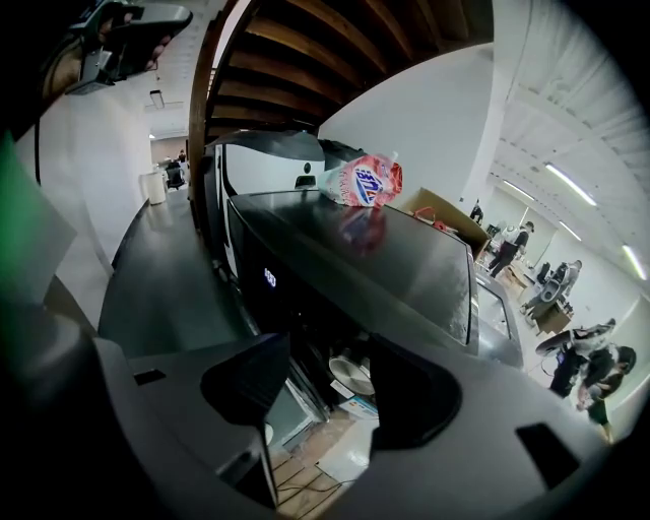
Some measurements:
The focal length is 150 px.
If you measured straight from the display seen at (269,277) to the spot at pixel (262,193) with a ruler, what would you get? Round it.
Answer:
The distance from the display seen at (269,277) to the spot at pixel (262,193) is 0.33 m.
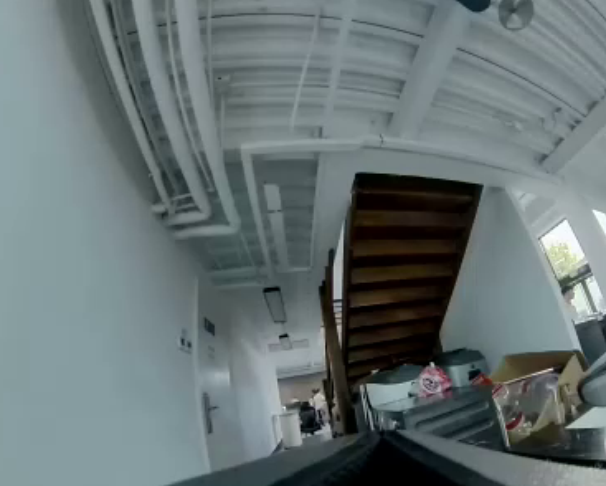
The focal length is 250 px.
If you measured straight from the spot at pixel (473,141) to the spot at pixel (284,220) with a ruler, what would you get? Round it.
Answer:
The distance from the spot at pixel (473,141) to the spot at pixel (284,220) is 1.87 m.
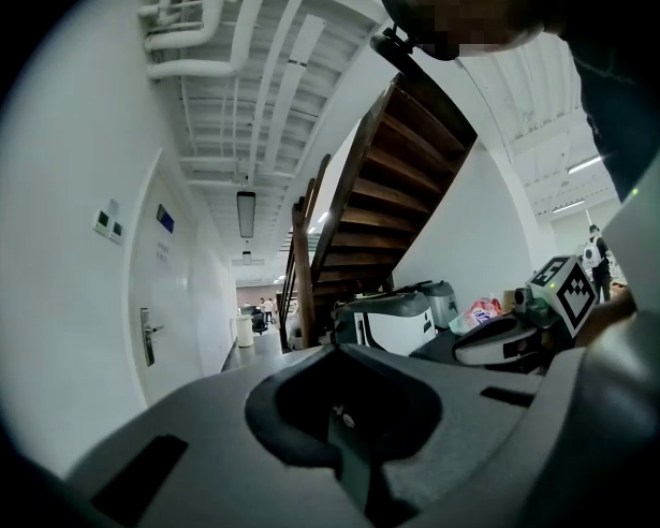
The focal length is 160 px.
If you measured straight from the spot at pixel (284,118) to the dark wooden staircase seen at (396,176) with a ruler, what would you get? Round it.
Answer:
The distance from the spot at pixel (284,118) to the dark wooden staircase seen at (396,176) is 1.05 m.
